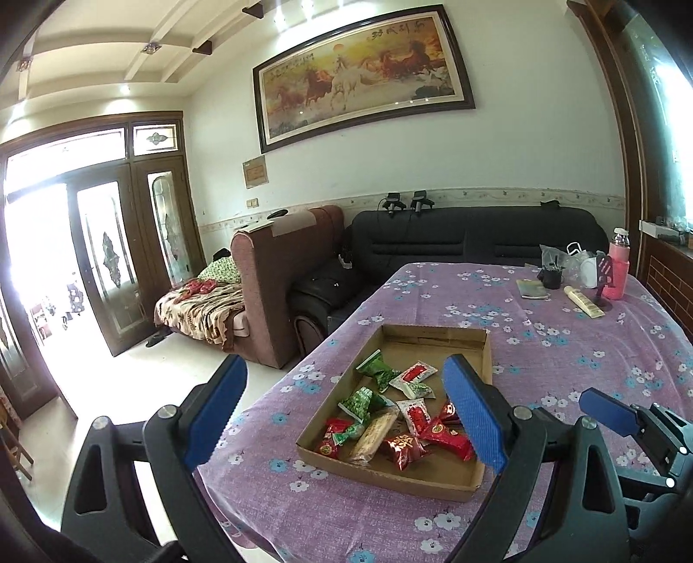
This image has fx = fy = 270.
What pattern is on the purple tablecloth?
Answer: White and blue flowers
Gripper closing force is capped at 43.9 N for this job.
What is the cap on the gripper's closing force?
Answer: 43.9 N
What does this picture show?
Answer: A living room where robot gripper jaws with blue pads are near a cardboard tray of wrapped snacks on a table.
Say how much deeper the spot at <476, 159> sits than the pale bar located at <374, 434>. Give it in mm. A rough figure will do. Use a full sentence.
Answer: The depth of the spot at <476, 159> exceeds that of the pale bar located at <374, 434> by 1246 mm.
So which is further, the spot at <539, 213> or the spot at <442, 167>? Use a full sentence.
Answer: For the spot at <539, 213> versus the spot at <442, 167>, the deeper object is the spot at <442, 167>.
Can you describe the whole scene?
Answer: A table with a purple floral cloth stands in a bright room, holding a shallow cardboard box of red, green and tan packets and a few other items, including a pink bottle. Behind it are a black sofa and a large framed picture of horses on the wall. On the left, a glass-paned door stands open to bright daylight, and dark gripper parts with blue pads reach in from the bottom.
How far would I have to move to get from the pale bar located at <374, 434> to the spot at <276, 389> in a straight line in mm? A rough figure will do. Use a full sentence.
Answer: The spot at <276, 389> lies at a distance from the pale bar located at <374, 434> of about 193 mm.
